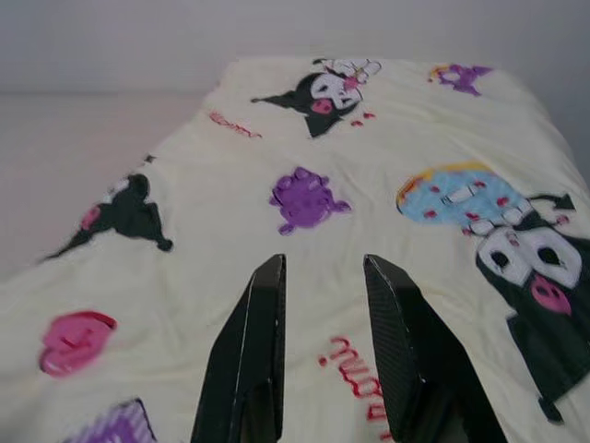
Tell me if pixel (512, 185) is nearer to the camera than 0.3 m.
nope
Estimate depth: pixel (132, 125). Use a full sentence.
Pixel (132, 125) lies at roughly 0.874 m from the camera.
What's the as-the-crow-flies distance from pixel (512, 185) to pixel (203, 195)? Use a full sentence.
In the real scene, pixel (512, 185) and pixel (203, 195) are separated by 0.409 m, point to point.
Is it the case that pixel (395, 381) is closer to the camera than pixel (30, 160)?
yep
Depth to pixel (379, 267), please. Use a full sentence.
Relative to the camera, pixel (379, 267) sits at a depth of 0.100 m.
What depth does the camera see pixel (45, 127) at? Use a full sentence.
The camera is separated from pixel (45, 127) by 0.927 m.
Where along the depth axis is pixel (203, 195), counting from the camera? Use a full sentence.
The camera sees pixel (203, 195) at a depth of 0.543 m.
